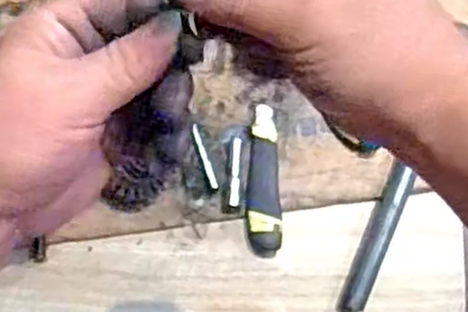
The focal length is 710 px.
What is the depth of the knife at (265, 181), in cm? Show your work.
Edge pixels: (263, 103), (262, 258)
Real size parallel to the image plane ≈ 17.3 cm
Apparent size = √((263 - 262)² + (258 - 103)²) = 155 px
Depth = focal length · real size / apparent size = 710 · 17.3 / 155 = 79.2 cm
